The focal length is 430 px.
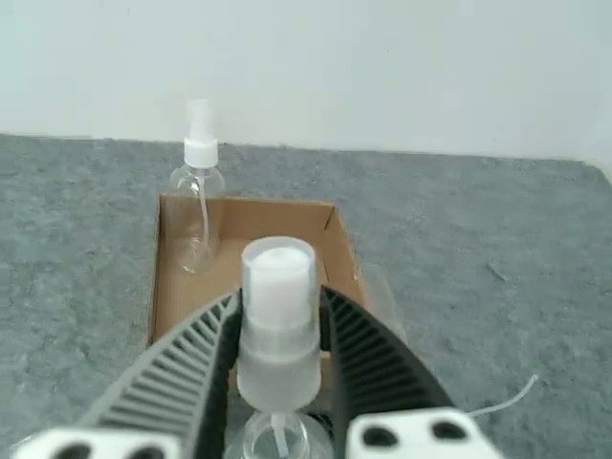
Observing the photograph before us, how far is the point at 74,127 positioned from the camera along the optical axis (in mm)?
566

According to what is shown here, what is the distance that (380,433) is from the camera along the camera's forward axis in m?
0.076

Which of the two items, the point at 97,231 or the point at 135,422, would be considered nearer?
the point at 135,422

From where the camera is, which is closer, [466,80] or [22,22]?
[22,22]

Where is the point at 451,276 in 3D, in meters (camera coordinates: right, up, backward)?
(0.168, -0.049, -0.496)

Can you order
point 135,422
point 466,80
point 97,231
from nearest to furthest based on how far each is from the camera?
point 135,422 < point 97,231 < point 466,80

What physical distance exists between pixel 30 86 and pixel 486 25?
56.6 centimetres

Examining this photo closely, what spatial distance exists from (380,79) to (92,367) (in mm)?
478

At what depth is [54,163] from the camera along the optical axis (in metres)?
0.513

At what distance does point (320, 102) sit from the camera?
59.3 cm

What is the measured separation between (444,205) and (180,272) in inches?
14.07

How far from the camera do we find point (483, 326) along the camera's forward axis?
1.504ft

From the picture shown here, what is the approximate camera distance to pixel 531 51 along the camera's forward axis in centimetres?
59.1

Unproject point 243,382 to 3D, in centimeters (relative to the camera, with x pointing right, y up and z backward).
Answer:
(-1.9, -4.6, -13.4)

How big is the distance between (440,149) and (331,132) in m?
0.189

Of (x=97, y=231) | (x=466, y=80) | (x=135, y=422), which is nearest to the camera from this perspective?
(x=135, y=422)

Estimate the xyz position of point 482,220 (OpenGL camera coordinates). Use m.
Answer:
(0.237, 0.018, -0.579)

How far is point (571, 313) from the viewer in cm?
49.6

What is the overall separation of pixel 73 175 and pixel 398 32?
42.9 centimetres

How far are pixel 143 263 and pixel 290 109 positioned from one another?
292 mm

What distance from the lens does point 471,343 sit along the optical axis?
43.9 centimetres

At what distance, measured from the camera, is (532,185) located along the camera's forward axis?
0.653 meters
